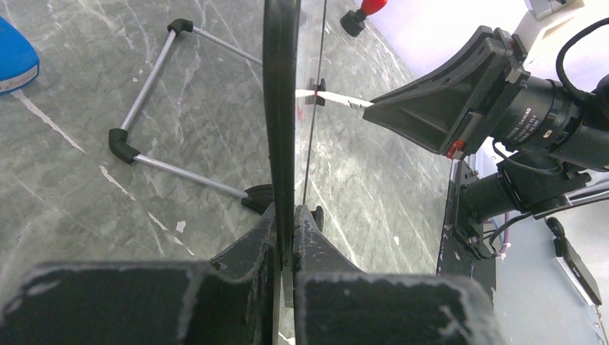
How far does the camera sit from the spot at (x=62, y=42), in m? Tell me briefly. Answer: The spot at (x=62, y=42) sits about 0.216 metres away.
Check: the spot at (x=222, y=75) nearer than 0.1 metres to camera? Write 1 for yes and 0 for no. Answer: 0
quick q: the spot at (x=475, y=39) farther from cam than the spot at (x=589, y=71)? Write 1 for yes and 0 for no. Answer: 0
